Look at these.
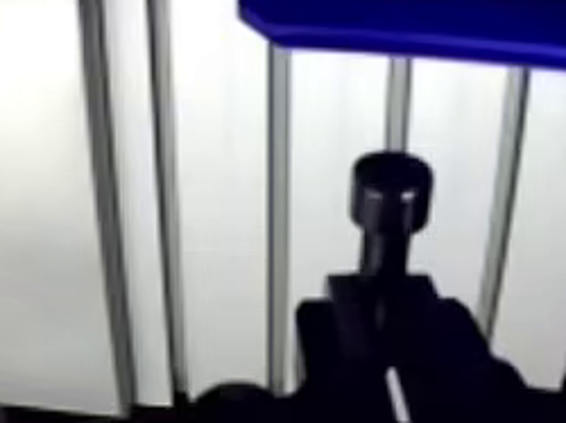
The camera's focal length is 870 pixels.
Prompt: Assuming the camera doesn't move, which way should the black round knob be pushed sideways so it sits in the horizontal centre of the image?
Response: Left.

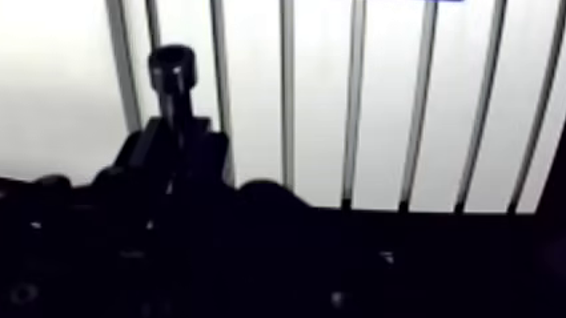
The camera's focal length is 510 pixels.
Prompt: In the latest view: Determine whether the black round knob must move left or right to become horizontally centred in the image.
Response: Right.

